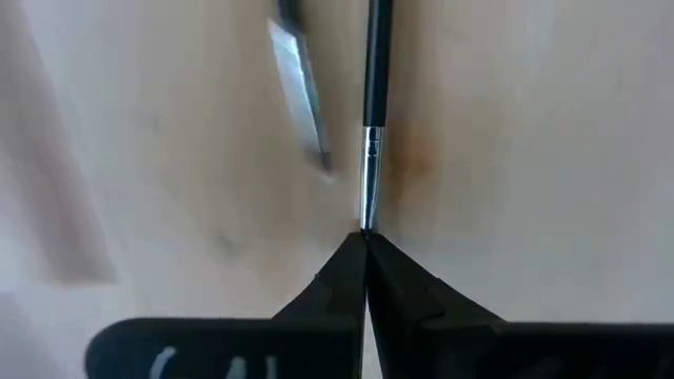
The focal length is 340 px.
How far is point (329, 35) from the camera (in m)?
0.09
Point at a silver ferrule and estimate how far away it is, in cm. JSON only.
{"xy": [373, 136], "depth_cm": 9.8}
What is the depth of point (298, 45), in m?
0.09
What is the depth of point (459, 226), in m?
0.11
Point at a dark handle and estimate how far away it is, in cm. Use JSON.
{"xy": [380, 21], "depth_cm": 8.7}
